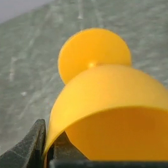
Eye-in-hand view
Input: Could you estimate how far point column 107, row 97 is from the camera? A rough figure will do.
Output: 110 mm.
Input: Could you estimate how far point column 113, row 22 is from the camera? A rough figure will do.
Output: 618 mm.
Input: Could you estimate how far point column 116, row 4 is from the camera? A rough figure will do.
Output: 632 mm.
